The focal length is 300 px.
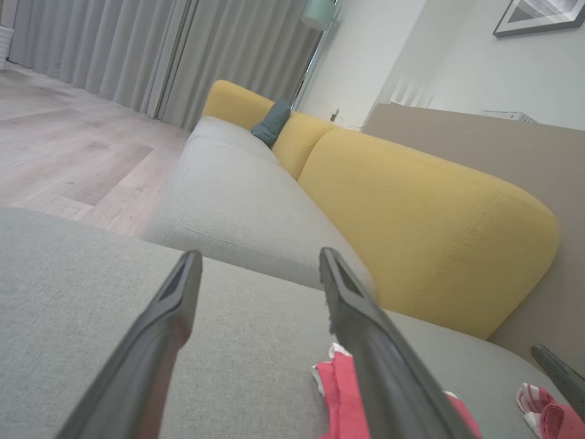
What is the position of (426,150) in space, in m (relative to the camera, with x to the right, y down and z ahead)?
(0.571, -0.293, 1.356)

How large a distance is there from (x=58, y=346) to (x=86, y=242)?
6.87 inches

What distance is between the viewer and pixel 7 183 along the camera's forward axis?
95.7 cm

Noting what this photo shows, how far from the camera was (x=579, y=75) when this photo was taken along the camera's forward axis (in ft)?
3.780

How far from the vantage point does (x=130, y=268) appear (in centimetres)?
32.9

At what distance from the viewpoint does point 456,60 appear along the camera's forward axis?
1789 millimetres

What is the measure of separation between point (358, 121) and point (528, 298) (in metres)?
1.483

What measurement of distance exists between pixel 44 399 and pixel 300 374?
0.214 m

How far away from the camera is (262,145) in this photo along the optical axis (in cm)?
213.8

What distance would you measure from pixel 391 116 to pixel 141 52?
2.857m

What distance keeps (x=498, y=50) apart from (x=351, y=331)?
1.940 metres

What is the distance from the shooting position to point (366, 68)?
2162 millimetres

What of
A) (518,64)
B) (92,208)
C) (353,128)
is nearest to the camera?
(92,208)

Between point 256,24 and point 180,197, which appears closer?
point 180,197

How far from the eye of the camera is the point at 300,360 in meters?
0.310

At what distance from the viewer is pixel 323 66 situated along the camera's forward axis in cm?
307.3

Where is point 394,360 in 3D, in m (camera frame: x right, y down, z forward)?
(0.022, 0.031, 0.065)

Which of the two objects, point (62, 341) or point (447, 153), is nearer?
point (62, 341)

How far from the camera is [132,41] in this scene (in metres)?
3.012

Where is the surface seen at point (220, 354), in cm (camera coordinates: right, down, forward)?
(-6.8, 12.7, 26.9)

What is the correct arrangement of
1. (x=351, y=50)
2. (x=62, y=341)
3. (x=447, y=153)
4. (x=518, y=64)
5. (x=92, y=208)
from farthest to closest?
(x=351, y=50)
(x=518, y=64)
(x=447, y=153)
(x=92, y=208)
(x=62, y=341)

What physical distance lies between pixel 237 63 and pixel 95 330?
12.170ft

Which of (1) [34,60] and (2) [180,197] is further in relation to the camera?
(1) [34,60]
